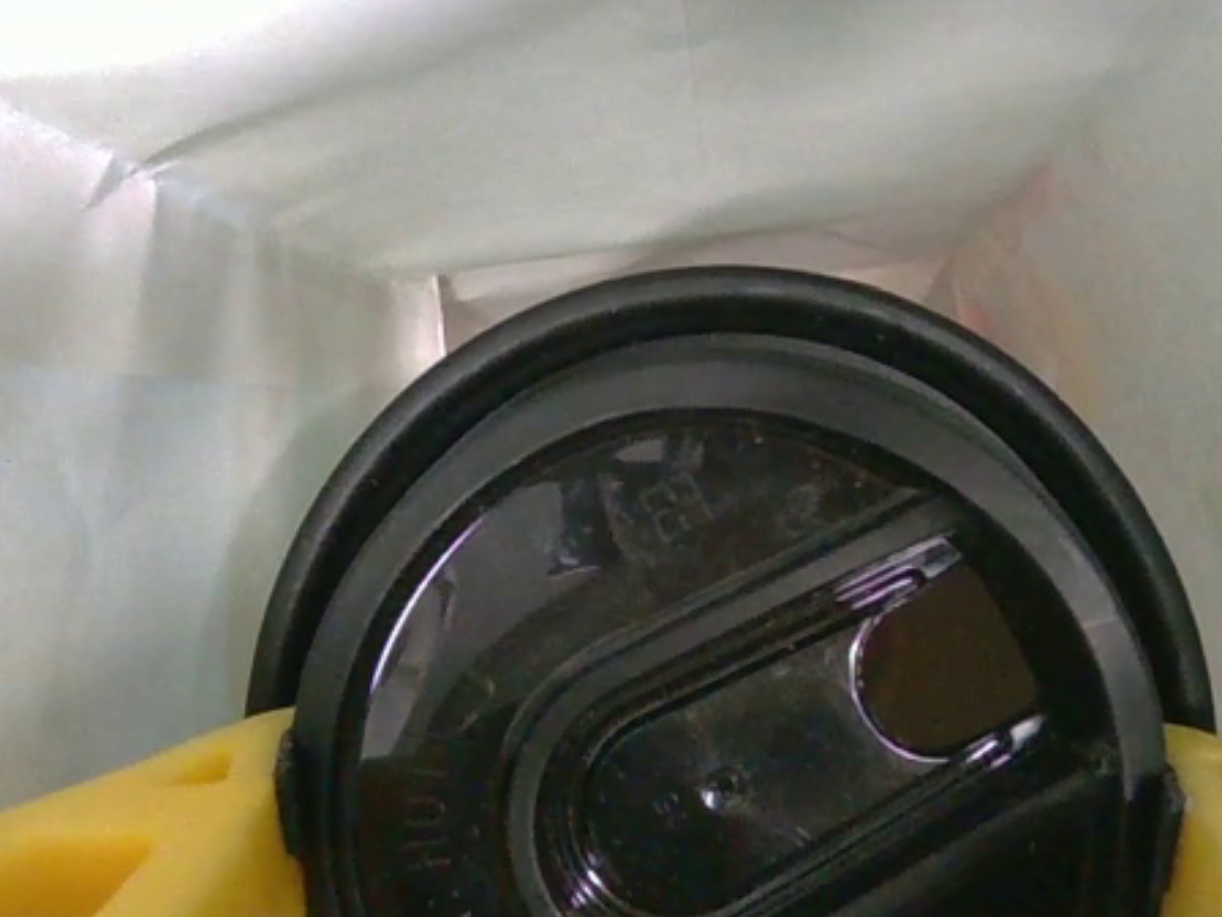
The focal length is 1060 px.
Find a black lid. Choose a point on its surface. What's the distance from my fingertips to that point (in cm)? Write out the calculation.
Where the fingertips would meet: pixel (724, 787), depth ≈ 9.3 cm
Black lid: pixel (730, 719), depth ≈ 8.3 cm
Forward = object depth − fingertip depth = 8.3 − 9.3 = -1.0 cm
Right of the fingertips ≈ 0.0 cm
Down from the fingertips ≈ -0.9 cm
Straight-line distance = √(forward² + right² + down²) = √((-1.0)² + 0.0² + (-0.9)²) = 1.3 cm
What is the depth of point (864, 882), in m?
0.080
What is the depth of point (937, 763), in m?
0.083
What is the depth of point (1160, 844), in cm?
8.3
